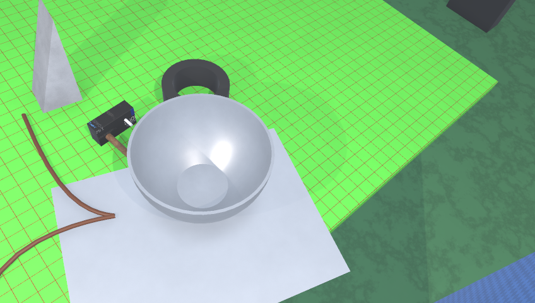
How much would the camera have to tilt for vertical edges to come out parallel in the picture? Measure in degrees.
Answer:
Approximately 55 degrees.
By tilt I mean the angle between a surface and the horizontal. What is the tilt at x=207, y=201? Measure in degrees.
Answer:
Approximately 0 degrees.
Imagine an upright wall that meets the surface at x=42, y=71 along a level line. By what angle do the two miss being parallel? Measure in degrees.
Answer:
Approximately 21 degrees.
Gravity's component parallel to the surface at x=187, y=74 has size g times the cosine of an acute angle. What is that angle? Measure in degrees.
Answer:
Approximately 0 degrees.
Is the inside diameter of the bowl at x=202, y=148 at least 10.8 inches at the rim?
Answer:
Nope.
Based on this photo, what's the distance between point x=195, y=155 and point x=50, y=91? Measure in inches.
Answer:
Approximately 9.7 inches.
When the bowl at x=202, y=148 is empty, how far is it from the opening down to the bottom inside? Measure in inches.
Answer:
Approximately 4.0 inches.
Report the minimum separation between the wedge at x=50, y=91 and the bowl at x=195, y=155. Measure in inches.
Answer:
Approximately 6.5 inches.
